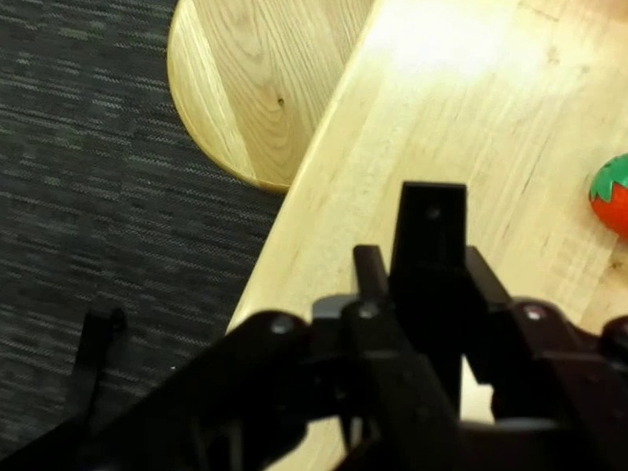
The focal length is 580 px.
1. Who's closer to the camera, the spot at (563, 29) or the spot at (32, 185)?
the spot at (563, 29)
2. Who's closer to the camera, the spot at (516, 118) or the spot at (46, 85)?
the spot at (516, 118)
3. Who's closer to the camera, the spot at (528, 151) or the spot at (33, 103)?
the spot at (528, 151)
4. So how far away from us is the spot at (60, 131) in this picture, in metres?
about 1.47 m
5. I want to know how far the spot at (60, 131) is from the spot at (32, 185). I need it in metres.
about 0.16 m
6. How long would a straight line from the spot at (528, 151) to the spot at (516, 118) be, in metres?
about 0.02 m
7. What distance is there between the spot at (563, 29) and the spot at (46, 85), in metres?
about 1.43 m
